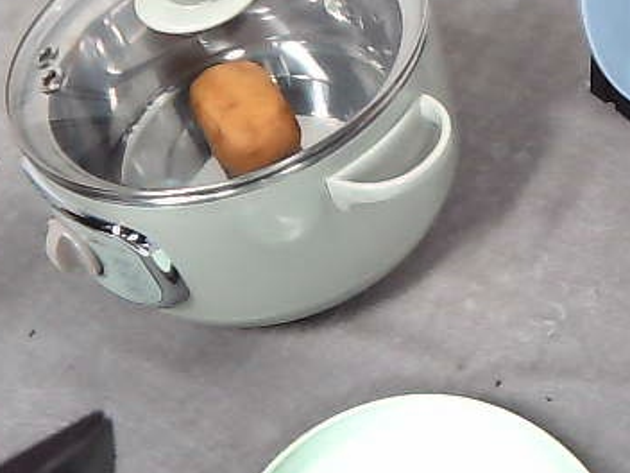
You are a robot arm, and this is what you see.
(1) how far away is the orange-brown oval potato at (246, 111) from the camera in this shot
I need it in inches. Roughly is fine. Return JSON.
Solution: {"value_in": 19}
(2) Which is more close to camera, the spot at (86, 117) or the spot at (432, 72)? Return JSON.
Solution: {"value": "spot at (432, 72)"}
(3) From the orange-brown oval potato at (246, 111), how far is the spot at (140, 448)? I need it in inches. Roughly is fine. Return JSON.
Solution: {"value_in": 8}
